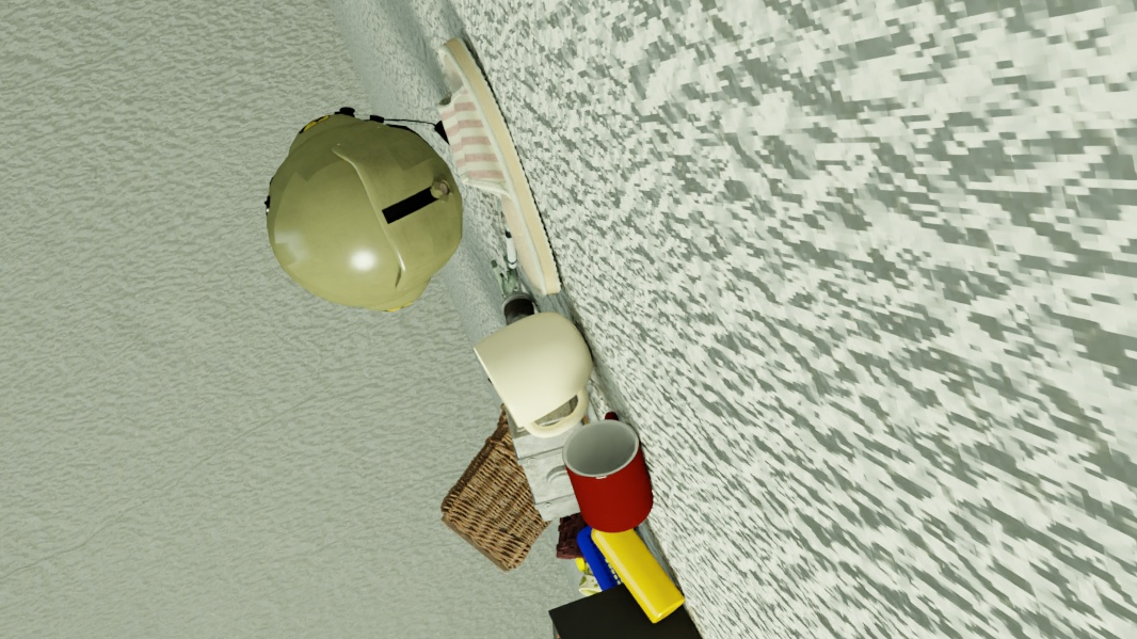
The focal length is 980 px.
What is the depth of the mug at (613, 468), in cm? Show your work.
Opposite edges: (592, 422), (624, 531)
Physical span across the line of sight ≈ 10.9 cm
Apparent span = √((624 − 592)² + (531 − 422)²) = 114 px
Distance from the camera = focal length × physical span ÷ apparent span = 980 × 10.9 ÷ 114 = 93.7 cm
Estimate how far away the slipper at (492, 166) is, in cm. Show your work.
Opposite edges: (444, 44), (537, 294)
Physical span across the line of sight ≈ 26.0 cm
Apparent span = √((537 − 444)² + (294 − 44)²) = 267 px
Distance from the camera = focal length × physical span ÷ apparent span = 980 × 26.0 ÷ 267 = 95.4 cm
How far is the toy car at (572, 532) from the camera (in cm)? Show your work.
Opposite edges: (574, 513), (569, 559)
Physical span across the line of sight ≈ 6.4 cm
Apparent span = √((574 − 569)² + (559 − 513)²) = 46 px
Distance from the camera = focal length × physical span ÷ apparent span = 980 × 6.4 ÷ 46 = 136.3 cm
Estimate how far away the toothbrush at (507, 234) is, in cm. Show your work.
Opposite edges: (505, 197), (512, 269)
Physical span across the line of sight ≈ 8.4 cm
Apparent span = √((512 − 505)² + (269 − 197)²) = 72 px
Distance from the camera = focal length × physical span ÷ apparent span = 980 × 8.4 ÷ 72 = 114.3 cm
